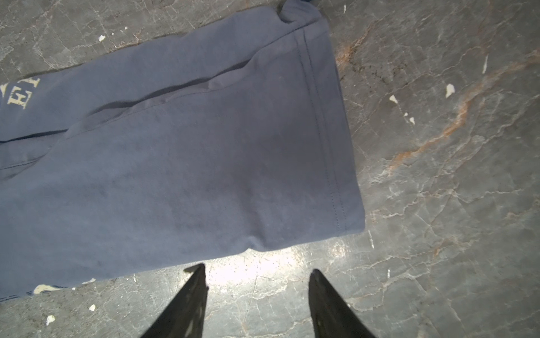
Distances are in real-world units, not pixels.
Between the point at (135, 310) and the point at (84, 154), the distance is 15.8 cm.
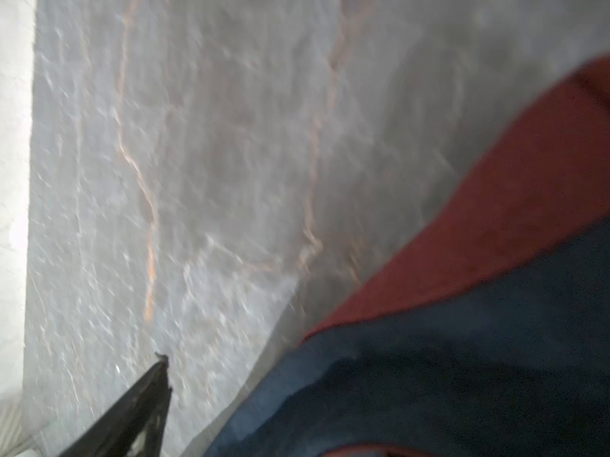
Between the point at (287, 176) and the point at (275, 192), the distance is 0.8 cm.
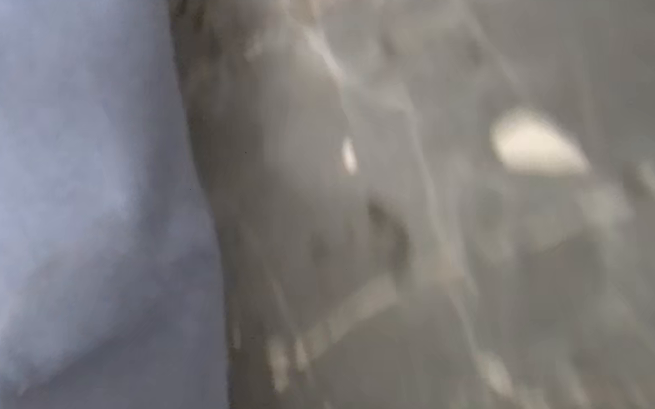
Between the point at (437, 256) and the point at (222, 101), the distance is 3.7 cm.
